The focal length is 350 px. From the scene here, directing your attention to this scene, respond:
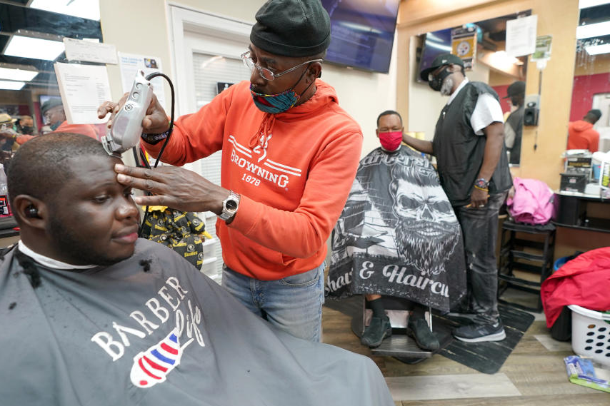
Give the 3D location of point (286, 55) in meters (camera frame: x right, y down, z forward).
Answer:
(-0.05, -0.38, 0.88)

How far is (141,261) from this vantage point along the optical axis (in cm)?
102

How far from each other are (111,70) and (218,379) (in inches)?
72.3

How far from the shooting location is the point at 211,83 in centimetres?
261

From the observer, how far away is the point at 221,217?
0.79 m

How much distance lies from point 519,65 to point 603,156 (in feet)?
3.33

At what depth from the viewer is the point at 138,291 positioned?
0.94m

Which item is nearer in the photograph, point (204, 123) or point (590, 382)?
point (204, 123)

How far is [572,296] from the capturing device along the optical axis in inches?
82.5

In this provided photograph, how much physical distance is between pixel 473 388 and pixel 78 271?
6.43 feet

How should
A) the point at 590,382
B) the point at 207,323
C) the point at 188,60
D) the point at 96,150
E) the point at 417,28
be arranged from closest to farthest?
the point at 96,150, the point at 207,323, the point at 590,382, the point at 188,60, the point at 417,28

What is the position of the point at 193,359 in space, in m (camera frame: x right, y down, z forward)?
(-0.28, 0.39, 0.88)

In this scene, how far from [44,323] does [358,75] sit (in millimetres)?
3363

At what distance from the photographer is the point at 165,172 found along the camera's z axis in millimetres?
738

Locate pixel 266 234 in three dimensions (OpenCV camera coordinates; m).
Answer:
(-0.09, 0.07, 0.80)

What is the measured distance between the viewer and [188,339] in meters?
0.92

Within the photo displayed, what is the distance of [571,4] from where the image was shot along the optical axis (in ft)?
8.87

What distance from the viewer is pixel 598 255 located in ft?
7.23

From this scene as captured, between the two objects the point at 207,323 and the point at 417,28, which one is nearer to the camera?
the point at 207,323

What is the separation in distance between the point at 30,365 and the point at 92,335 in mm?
116

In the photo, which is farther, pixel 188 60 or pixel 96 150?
pixel 188 60

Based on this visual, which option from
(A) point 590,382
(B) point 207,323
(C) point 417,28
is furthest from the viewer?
(C) point 417,28

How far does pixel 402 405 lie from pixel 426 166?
4.72ft
